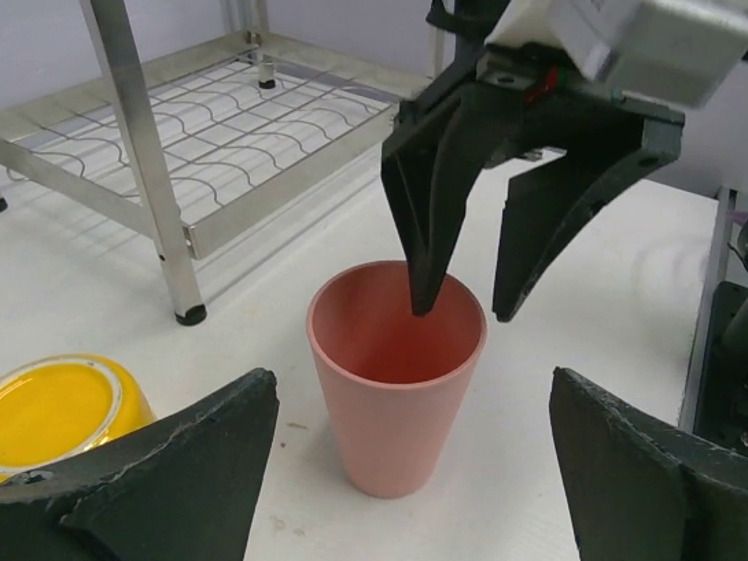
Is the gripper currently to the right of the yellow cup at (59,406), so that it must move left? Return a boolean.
True

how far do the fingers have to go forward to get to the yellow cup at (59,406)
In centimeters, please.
5.0 cm or so.

